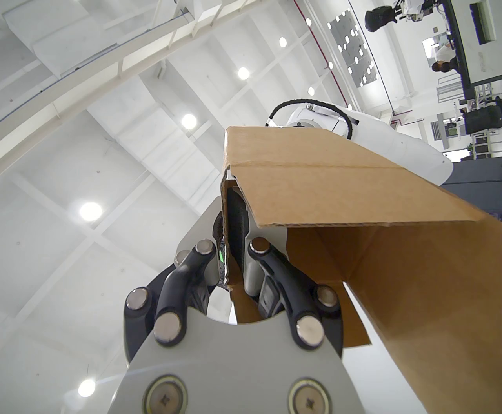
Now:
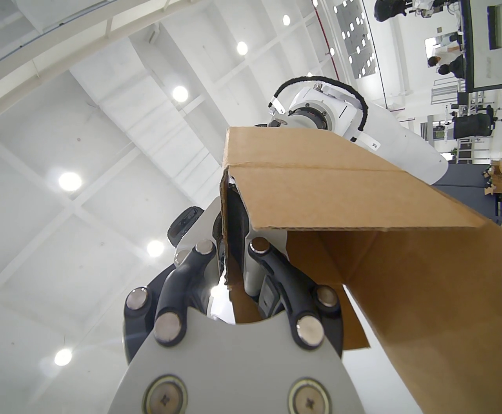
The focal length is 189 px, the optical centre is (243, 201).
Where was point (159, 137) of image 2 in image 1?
[172, 163]
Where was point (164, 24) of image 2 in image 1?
[170, 60]
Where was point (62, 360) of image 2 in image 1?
[85, 391]
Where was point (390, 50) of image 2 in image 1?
[388, 56]
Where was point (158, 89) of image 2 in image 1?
[168, 120]
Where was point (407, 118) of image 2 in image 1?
[416, 119]
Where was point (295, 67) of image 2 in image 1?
[295, 84]
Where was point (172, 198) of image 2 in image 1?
[187, 220]
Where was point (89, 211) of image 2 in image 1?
[109, 239]
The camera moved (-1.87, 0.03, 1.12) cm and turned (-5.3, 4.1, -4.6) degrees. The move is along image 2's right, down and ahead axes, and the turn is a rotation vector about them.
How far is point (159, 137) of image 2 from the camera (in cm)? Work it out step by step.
Match in image 1: (172, 163)
Lens distortion: small
Corrected for the turn = (172, 163) rotated by (5.3, -4.1, 4.6) degrees = (158, 136)
Disparity in x = 158 - 159 = -1 px, too small to triangulate
Estimated depth ≈ 336.4 cm
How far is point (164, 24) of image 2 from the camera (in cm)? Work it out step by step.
Match in image 1: (170, 60)
Lens distortion: too large to triangulate
Estimated depth ≈ 342.1 cm
